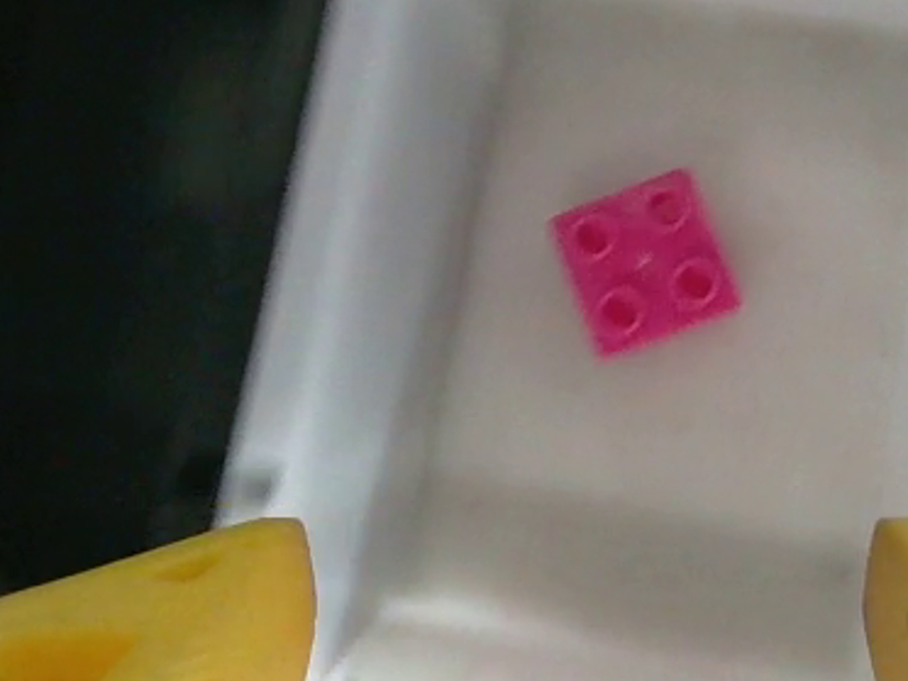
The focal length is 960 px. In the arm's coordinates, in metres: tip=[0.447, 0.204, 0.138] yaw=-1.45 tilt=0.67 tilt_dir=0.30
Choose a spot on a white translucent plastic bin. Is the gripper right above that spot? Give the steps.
White translucent plastic bin: pixel (845, 1)
Going straight down, the gripper lands at: (662, 479)
Offset right in the image ≈ 0.043 m
Offset up in the image ≈ 0.100 m
Image right, in the arm's axes = (cos(yaw), sin(yaw)) = (cos(-1.45), sin(-1.45)) = (0.121, -0.993)
Image up, in the arm's axes = (-sin(yaw), cos(yaw)) = (0.993, 0.121)
Move = offset right * image right + offset up * image up = 0.043 * (0.121, -0.993) + 0.100 * (0.993, 0.121) = (0.105, -0.031) m
Goal = tip + move = (0.447, 0.204) + (0.105, -0.031) = (0.552, 0.173) m
Length of the move = sqrt(0.105^2 + (-0.031)^2) = 0.109 m
Lined up (within 0.02 m)? 0.109 >= 0.02, so no
